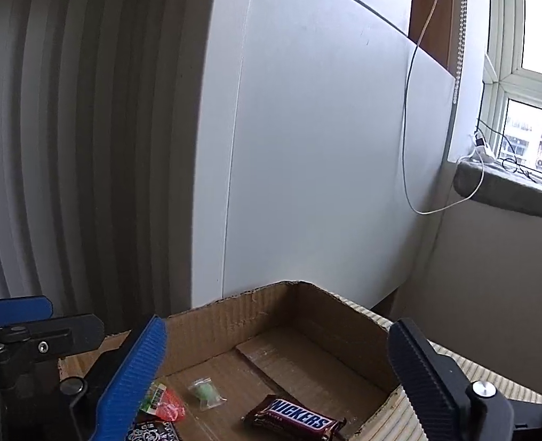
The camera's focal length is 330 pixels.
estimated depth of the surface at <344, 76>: 13.3 in
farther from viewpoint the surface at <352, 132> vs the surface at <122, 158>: the surface at <352, 132>
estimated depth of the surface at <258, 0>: 8.8 in
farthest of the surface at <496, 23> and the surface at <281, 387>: the surface at <496, 23>
